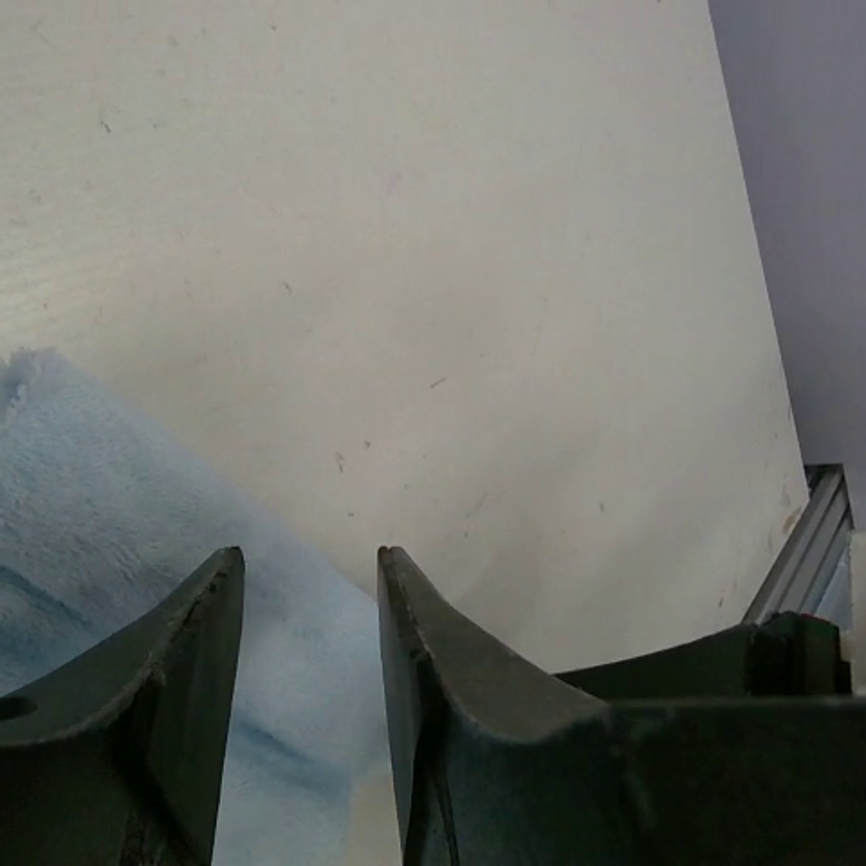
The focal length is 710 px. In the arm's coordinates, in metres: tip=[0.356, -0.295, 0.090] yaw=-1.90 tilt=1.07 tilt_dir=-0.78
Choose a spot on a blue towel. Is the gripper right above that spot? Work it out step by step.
Blue towel: pixel (53, 513)
Spot straight below the gripper: (156, 535)
Offset right in the picture: about -0.030 m
Offset up in the picture: about 0.007 m
Picture right, in the arm's axes = (cos(yaw), sin(yaw)) = (cos(-1.90), sin(-1.90)) = (-0.323, -0.946)
Picture up, in the arm's axes = (-sin(yaw), cos(yaw)) = (0.946, -0.323)
Move = offset right * picture right + offset up * picture up = -0.030 * (-0.323, -0.946) + 0.007 * (0.946, -0.323) = (0.016, 0.026) m
Goal = tip + move = (0.356, -0.295) + (0.016, 0.026) = (0.372, -0.269) m
Length of the move = sqrt(0.016^2 + 0.026^2) = 0.031 m
Lined up (within 0.02 m)? 0.031 >= 0.02, so no
